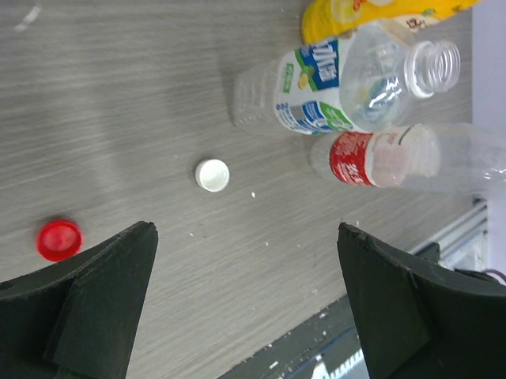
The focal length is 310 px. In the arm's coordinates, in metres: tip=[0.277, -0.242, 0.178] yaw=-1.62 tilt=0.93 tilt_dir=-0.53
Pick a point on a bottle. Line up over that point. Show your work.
Bottle: pixel (359, 83)
Where the gripper would land: (154, 197)
Error right in the picture: about 0.082 m
Error up in the picture: about 0.080 m
Picture right, in the arm's axes = (cos(yaw), sin(yaw)) = (cos(-1.62), sin(-1.62)) = (-0.049, -0.999)
Picture up, in the arm's axes = (-sin(yaw), cos(yaw)) = (0.999, -0.049)
Move = error right * picture right + error up * picture up = 0.082 * (-0.049, -0.999) + 0.080 * (0.999, -0.049) = (0.076, -0.086) m
New position = tip + move = (0.277, -0.242) + (0.076, -0.086) = (0.353, -0.328) m
Length of the move = sqrt(0.076^2 + (-0.086)^2) = 0.115 m
Already lined up (within 0.02 m)? 0.115 >= 0.02, so no
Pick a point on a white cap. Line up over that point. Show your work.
White cap: pixel (211, 171)
Where the gripper would land: (154, 197)
Error right in the picture: about 0.052 m
Error up in the picture: about 0.024 m
Picture right, in the arm's axes = (cos(yaw), sin(yaw)) = (cos(-1.62), sin(-1.62)) = (-0.049, -0.999)
Picture up, in the arm's axes = (-sin(yaw), cos(yaw)) = (0.999, -0.049)
Move = error right * picture right + error up * picture up = 0.052 * (-0.049, -0.999) + 0.024 * (0.999, -0.049) = (0.021, -0.053) m
New position = tip + move = (0.277, -0.242) + (0.021, -0.053) = (0.298, -0.295) m
Length of the move = sqrt(0.021^2 + (-0.053)^2) = 0.057 m
Already lined up (within 0.02 m)? 0.057 >= 0.02, so no
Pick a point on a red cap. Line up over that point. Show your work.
Red cap: pixel (58, 242)
Where the gripper would land: (154, 197)
Error right in the picture: about -0.077 m
Error up in the picture: about -0.031 m
Picture right, in the arm's axes = (cos(yaw), sin(yaw)) = (cos(-1.62), sin(-1.62)) = (-0.049, -0.999)
Picture up, in the arm's axes = (-sin(yaw), cos(yaw)) = (0.999, -0.049)
Move = error right * picture right + error up * picture up = -0.077 * (-0.049, -0.999) + (-0.031) * (0.999, -0.049) = (-0.027, 0.078) m
New position = tip + move = (0.277, -0.242) + (-0.027, 0.078) = (0.250, -0.164) m
Length of the move = sqrt((-0.027)^2 + 0.078^2) = 0.083 m
Already lined up (within 0.02 m)? 0.083 >= 0.02, so no
